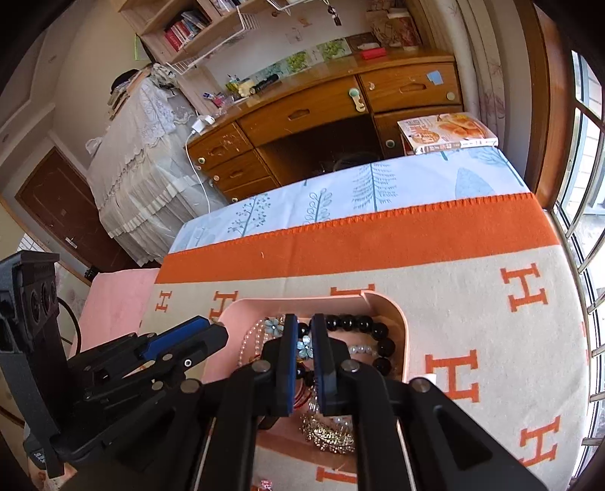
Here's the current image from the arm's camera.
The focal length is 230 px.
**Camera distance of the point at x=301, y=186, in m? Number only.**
0.37

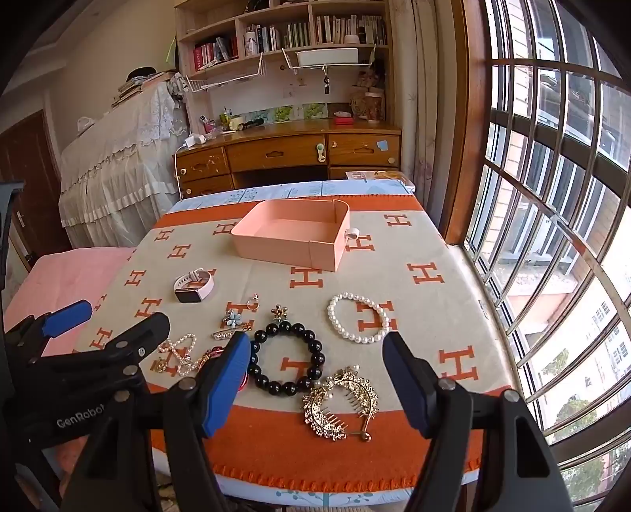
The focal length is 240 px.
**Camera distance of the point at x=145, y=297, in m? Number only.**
0.34

